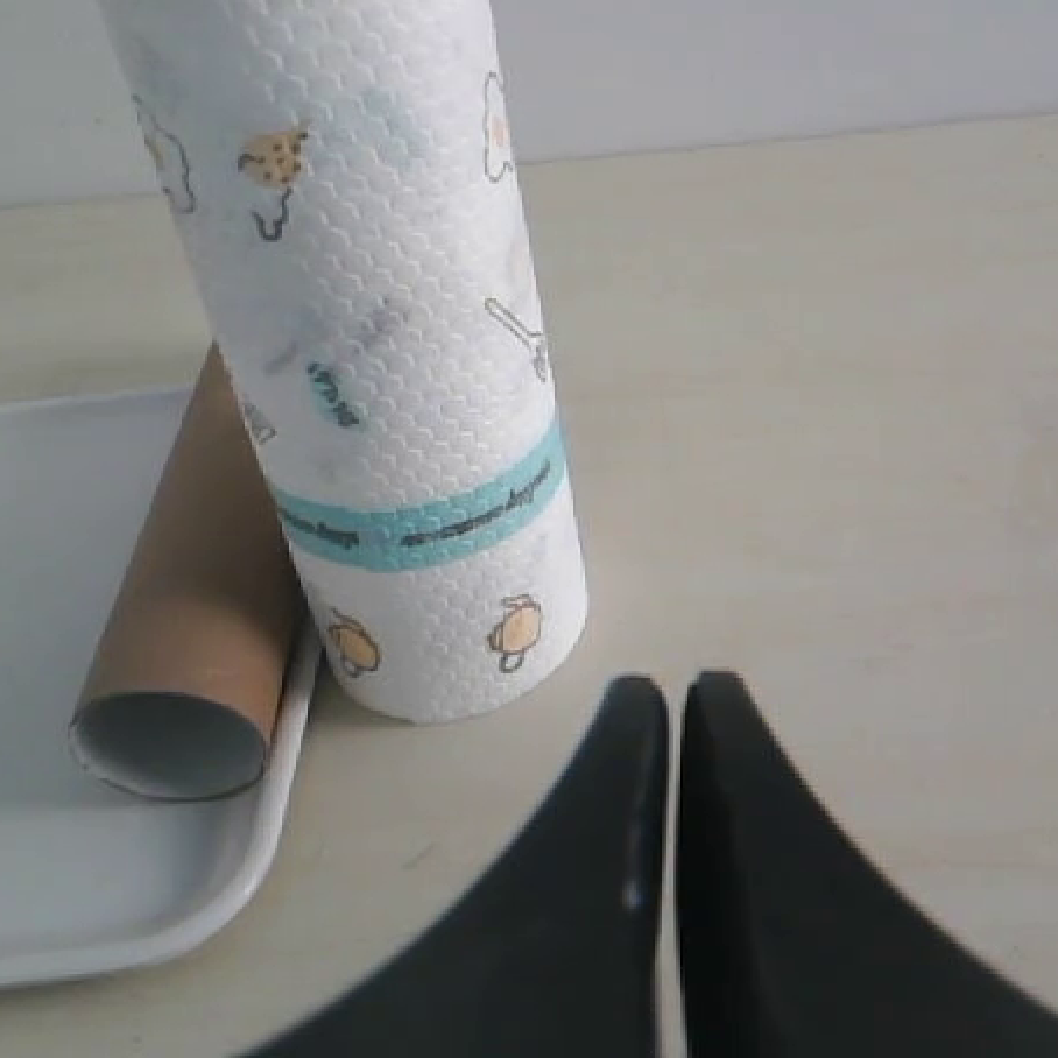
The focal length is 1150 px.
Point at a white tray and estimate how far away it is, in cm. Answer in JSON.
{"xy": [36, 875], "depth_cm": 31.3}
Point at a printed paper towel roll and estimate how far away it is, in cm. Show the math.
Location: (364, 315)
Opposite edges: (220, 346), (528, 244)
Apparent span = √((528 - 220)² + (346 - 244)²) = 324 px
Real span ≈ 7.7 cm
Depth = focal length · real span / apparent span = 1150 · 7.7 / 324 = 27.3 cm
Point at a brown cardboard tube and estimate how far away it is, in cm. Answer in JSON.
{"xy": [194, 616], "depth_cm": 32.0}
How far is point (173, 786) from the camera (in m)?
0.328
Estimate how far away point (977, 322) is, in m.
0.484
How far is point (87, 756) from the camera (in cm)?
31.2
